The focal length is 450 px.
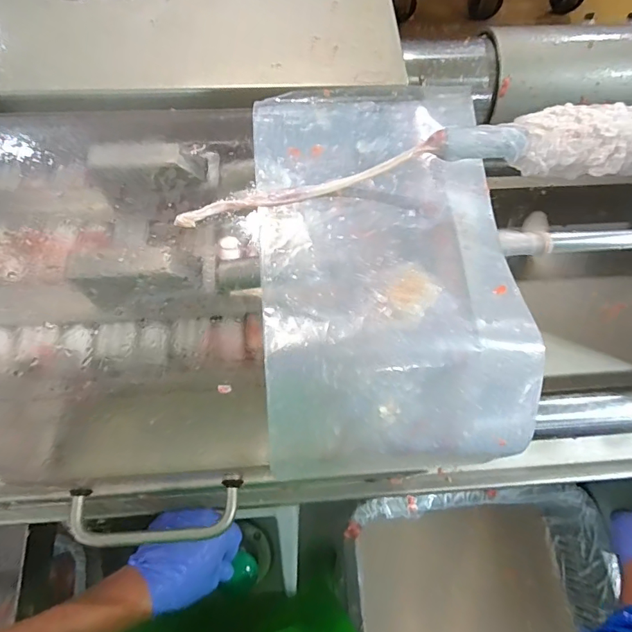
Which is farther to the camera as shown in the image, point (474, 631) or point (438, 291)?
point (474, 631)

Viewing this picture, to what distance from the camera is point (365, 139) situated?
1.094 feet

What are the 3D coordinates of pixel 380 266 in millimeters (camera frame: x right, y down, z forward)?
(43, -33, 292)

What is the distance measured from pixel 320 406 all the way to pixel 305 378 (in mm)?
27

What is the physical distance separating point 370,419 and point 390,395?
0.075 ft

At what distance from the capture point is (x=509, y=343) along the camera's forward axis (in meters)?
0.285

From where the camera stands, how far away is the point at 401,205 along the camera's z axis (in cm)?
31.1

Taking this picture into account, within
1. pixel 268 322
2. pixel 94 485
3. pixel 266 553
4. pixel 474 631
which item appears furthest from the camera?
pixel 474 631

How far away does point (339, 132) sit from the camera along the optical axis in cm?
33.6

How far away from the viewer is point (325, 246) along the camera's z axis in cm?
29.7

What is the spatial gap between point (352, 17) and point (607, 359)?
516 mm

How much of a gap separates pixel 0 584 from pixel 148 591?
45.1 cm

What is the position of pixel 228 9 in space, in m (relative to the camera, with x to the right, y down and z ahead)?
(-0.095, -0.337, 0.471)

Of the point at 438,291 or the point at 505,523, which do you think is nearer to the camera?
the point at 438,291

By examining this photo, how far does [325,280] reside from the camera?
0.288 meters

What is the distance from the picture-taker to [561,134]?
26.7 centimetres

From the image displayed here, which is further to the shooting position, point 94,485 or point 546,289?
point 546,289

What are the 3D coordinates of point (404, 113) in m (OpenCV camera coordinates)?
(0.071, -0.163, 0.348)

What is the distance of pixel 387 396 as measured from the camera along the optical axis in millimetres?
286

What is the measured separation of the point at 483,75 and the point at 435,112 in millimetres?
160

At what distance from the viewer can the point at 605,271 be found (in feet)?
2.036

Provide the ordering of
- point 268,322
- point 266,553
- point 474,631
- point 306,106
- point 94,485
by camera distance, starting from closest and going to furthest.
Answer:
point 268,322
point 306,106
point 94,485
point 266,553
point 474,631

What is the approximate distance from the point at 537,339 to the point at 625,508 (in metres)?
0.418
